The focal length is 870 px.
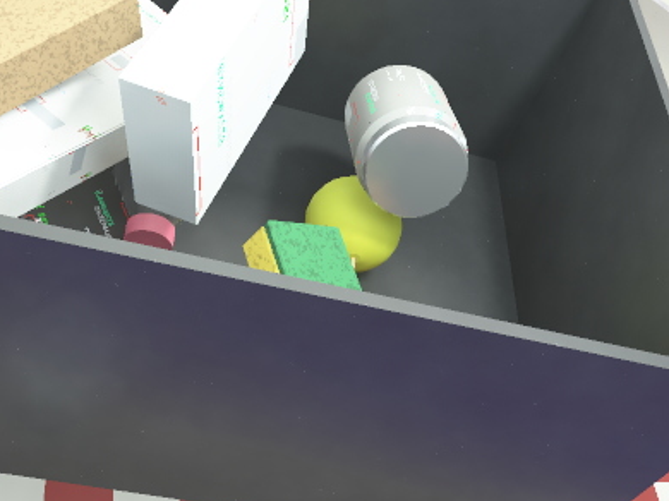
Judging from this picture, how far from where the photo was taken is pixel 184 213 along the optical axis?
1.601 feet

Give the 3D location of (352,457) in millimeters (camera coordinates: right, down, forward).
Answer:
(10, 117, 490)

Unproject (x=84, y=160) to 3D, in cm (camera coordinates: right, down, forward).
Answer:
(-13.7, -4.9, 48.6)

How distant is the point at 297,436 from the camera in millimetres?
474

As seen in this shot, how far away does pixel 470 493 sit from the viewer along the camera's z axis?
521mm

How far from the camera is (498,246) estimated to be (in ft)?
2.524

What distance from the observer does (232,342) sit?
40.9 cm

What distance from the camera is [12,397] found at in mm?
449

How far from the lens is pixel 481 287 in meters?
0.730

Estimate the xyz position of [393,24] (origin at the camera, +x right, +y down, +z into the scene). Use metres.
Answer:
(0.049, -0.187, 0.737)

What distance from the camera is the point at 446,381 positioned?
1.413 feet

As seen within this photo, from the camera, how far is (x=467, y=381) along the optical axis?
43.0 cm
